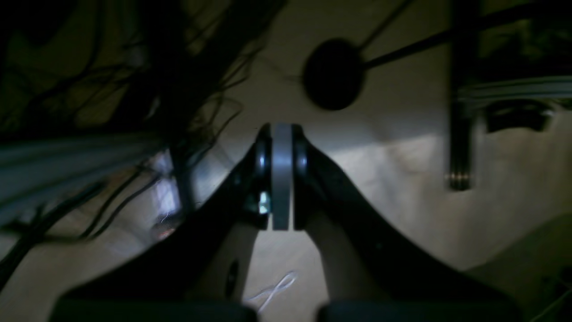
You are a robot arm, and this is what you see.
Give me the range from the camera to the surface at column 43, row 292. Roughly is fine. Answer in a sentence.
Relative to the camera, the surface at column 43, row 292 sits at a depth of 57 cm.

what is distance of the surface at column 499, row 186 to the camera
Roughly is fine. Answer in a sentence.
The camera sees the surface at column 499, row 186 at a depth of 83 cm.

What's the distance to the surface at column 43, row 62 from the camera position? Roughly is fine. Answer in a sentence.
The z-distance from the camera to the surface at column 43, row 62 is 48 cm.

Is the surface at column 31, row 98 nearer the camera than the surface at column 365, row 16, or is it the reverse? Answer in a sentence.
In the depth comparison of the surface at column 31, row 98 and the surface at column 365, row 16, the closer one is the surface at column 31, row 98.

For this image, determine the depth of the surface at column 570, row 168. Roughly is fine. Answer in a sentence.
The distance between the camera and the surface at column 570, row 168 comes out to 88 cm.

